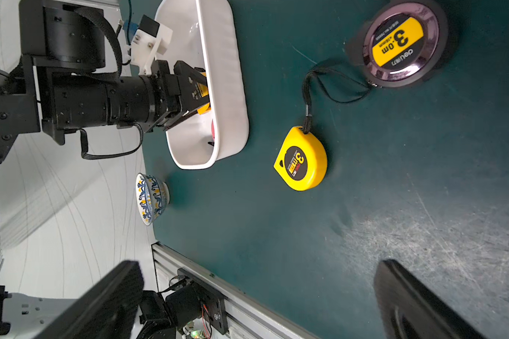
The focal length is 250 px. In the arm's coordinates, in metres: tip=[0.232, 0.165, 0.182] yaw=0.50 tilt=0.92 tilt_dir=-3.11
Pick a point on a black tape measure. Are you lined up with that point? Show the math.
Black tape measure: pixel (397, 40)
Spot straight below the gripper: (415, 186)
Error right in the picture ≈ -0.006 m
Error up in the picture ≈ 0.104 m
Picture right, in the arm's axes = (cos(yaw), sin(yaw)) = (cos(0.50), sin(0.50)) = (0.878, 0.479)
Picture up, in the arm's axes = (-sin(yaw), cos(yaw)) = (-0.479, 0.878)
Move = error right × picture right + error up × picture up = -0.006 × (0.878, 0.479) + 0.104 × (-0.479, 0.878) = (-0.055, 0.088) m
New position = tip + move = (0.232, 0.165) + (-0.055, 0.088) = (0.177, 0.253) m
Distance to move = √((-0.055)² + 0.088²) = 0.104 m
Lined up (within 0.02 m)? 0.104 ≥ 0.02, so no
